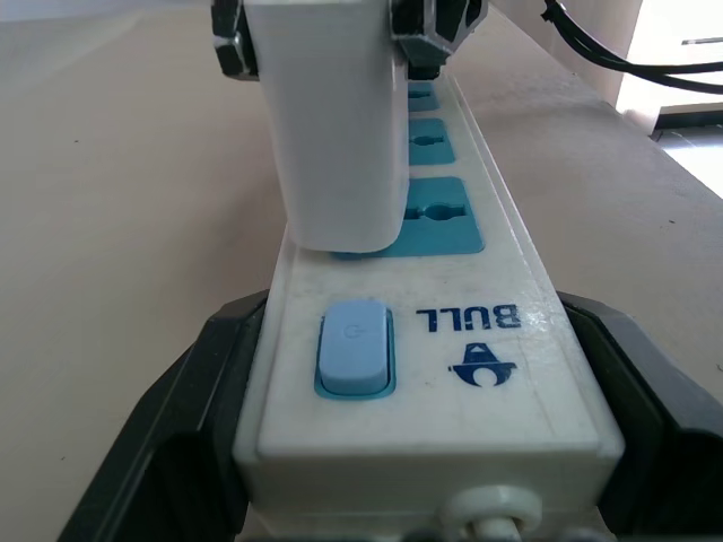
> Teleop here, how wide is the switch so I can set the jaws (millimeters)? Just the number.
11
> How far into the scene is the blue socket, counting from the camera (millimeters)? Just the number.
109
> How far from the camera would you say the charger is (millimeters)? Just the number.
72
